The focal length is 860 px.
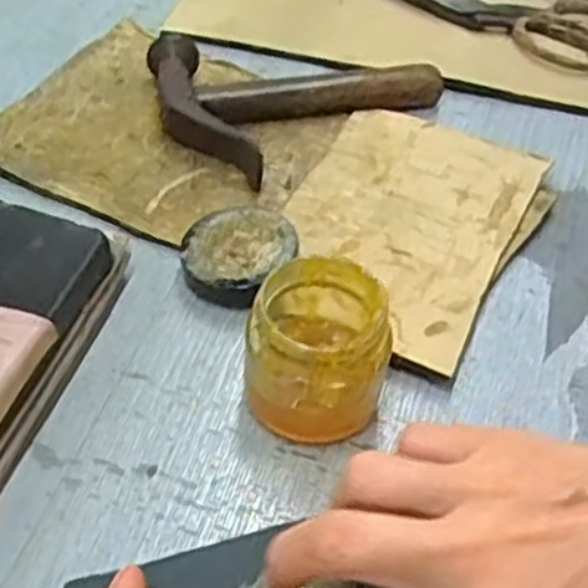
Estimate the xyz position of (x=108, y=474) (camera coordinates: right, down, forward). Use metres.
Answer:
(-0.079, 0.077, 0.359)

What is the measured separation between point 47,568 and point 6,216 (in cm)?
16.4

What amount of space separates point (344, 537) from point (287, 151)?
0.280 meters

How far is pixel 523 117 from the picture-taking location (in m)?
0.542

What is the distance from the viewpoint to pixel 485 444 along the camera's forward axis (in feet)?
0.972

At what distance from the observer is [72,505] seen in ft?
1.146

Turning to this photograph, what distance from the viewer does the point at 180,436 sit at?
37.4 cm

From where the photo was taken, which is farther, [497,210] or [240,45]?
[240,45]

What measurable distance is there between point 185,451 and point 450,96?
298 millimetres

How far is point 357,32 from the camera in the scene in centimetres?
58.7

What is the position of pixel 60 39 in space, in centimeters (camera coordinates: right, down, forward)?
(-15.8, -17.2, 57.9)

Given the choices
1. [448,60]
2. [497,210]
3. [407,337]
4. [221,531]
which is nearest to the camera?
[221,531]

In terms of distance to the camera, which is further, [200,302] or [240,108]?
[240,108]

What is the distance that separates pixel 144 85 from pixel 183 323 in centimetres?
19.2

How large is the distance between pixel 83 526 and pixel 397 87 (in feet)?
1.053

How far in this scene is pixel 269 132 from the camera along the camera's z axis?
506 millimetres

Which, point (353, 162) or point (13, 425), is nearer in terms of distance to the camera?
point (13, 425)

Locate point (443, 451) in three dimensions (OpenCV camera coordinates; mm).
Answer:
(52, 55, 300)

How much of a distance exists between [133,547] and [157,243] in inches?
6.66

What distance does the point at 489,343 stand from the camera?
42.0 cm

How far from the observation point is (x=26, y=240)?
0.390 metres

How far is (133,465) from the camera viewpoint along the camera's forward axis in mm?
363

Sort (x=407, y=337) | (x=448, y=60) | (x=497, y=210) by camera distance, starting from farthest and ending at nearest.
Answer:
(x=448, y=60) > (x=497, y=210) > (x=407, y=337)
